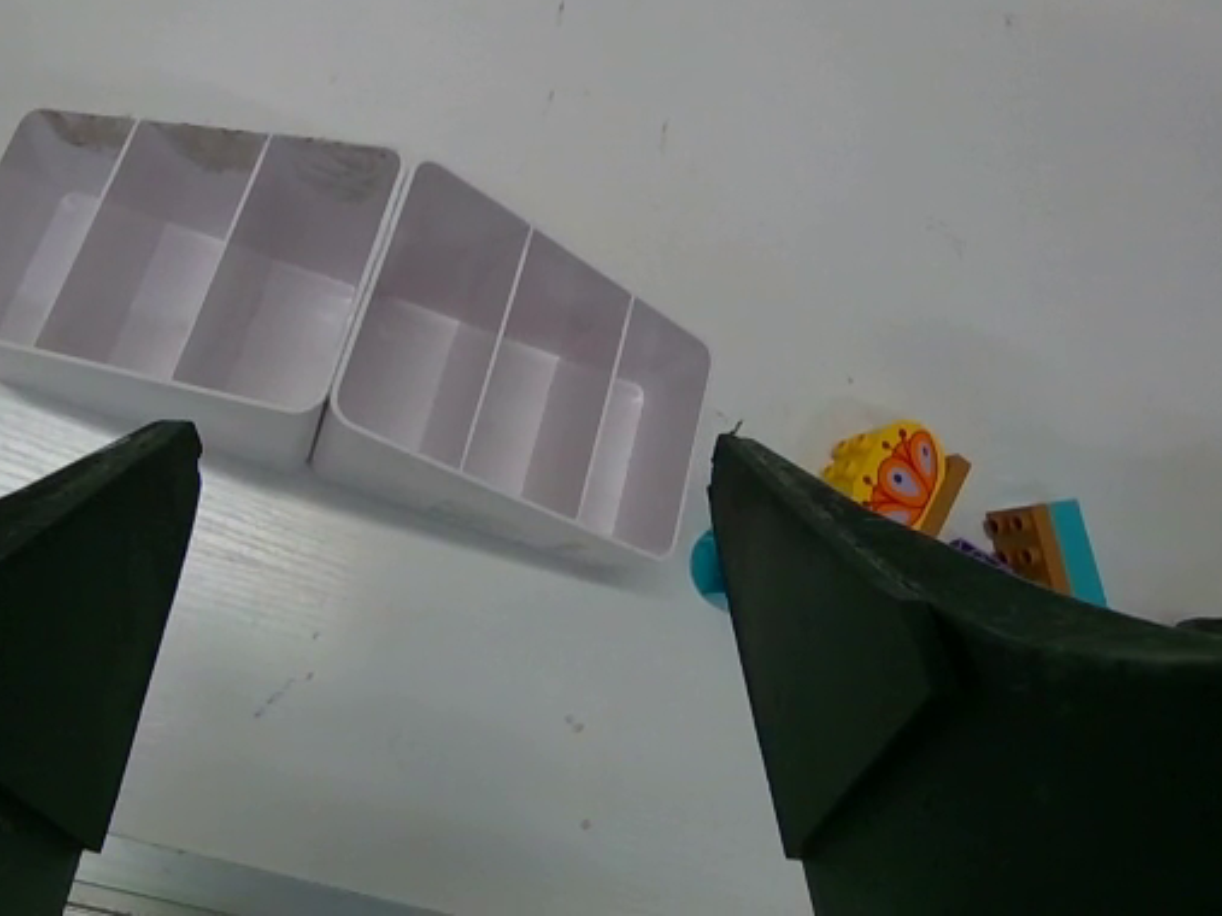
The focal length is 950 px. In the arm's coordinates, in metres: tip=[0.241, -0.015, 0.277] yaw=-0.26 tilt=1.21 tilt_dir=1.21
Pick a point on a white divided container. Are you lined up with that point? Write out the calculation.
White divided container: pixel (517, 398)
Where the gripper would land if lowered vertically: (313, 577)
Gap right in the picture ≈ 0.087 m
Gap up in the picture ≈ 0.083 m
Picture right, in the arm's axes = (cos(yaw), sin(yaw)) = (cos(-0.26), sin(-0.26)) = (0.966, -0.257)
Picture up, in the arm's axes = (-sin(yaw), cos(yaw)) = (0.257, 0.966)
Move = gap right × picture right + gap up × picture up = 0.087 × (0.966, -0.257) + 0.083 × (0.257, 0.966) = (0.105, 0.058) m
New position = tip + move = (0.241, -0.015) + (0.105, 0.058) = (0.346, 0.043) m
Distance to move = √(0.105² + 0.058²) = 0.120 m
Lined up (within 0.02 m)? 0.120 ≥ 0.02, so no
